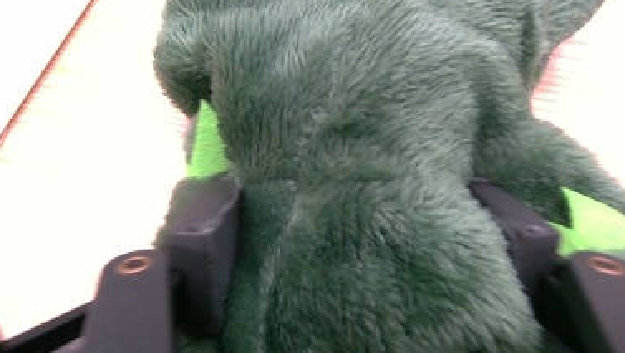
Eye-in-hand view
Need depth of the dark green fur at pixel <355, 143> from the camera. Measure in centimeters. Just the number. 7.2
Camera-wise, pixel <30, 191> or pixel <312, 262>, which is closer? pixel <312, 262>
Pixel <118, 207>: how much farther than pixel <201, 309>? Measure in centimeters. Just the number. 4.7
